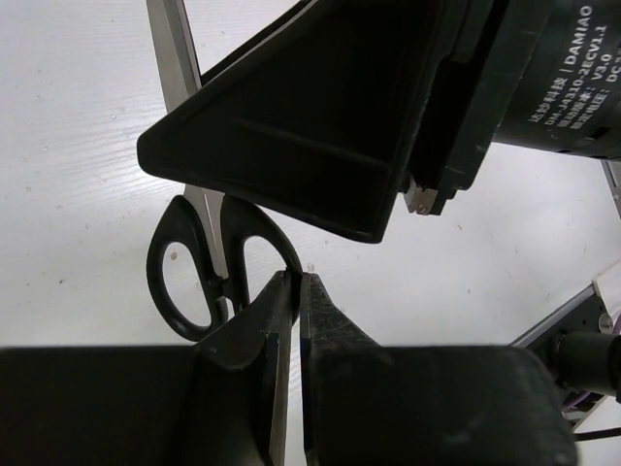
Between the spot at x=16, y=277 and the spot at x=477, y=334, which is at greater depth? spot at x=477, y=334
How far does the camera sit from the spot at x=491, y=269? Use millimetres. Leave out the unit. 403
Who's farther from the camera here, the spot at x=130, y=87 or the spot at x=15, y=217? spot at x=130, y=87
